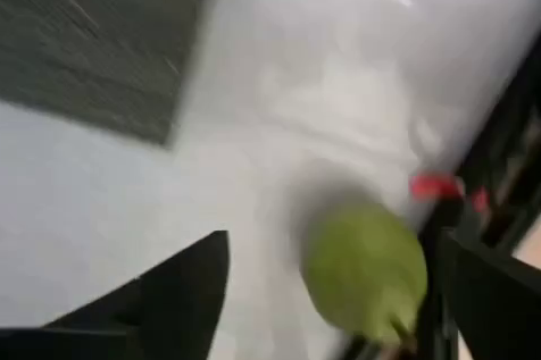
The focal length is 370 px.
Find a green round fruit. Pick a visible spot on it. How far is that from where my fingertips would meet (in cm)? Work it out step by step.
Where the fingertips would meet: at (342, 249), depth ≈ 10.9 cm
Green round fruit: at (365, 267), depth ≈ 19.6 cm
Ahead = object depth - fingertip depth = 19.6 - 10.9 = 8.7 cm
Right of the fingertips ≈ 2.1 cm
Down from the fingertips ≈ 2.4 cm
Straight-line distance = √(ahead² + right² + down²) = √(8.7² + 2.1² + 2.4²) = 9.3 cm
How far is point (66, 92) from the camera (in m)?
0.191
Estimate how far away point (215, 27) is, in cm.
18.6
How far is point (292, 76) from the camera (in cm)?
20.1
